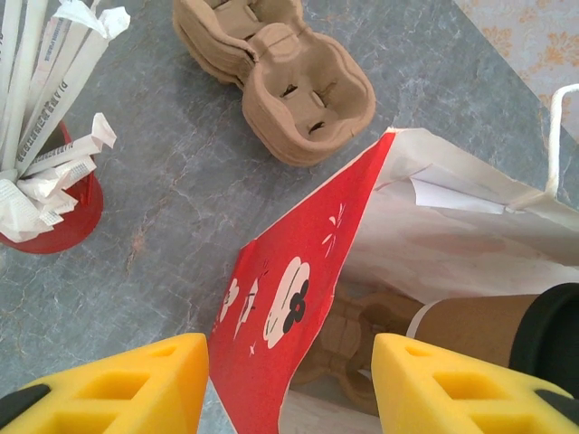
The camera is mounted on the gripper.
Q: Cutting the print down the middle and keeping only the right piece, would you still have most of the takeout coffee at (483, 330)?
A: yes
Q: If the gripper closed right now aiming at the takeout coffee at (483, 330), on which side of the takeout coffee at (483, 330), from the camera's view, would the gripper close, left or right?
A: left
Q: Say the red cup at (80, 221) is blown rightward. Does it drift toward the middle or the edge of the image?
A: the middle
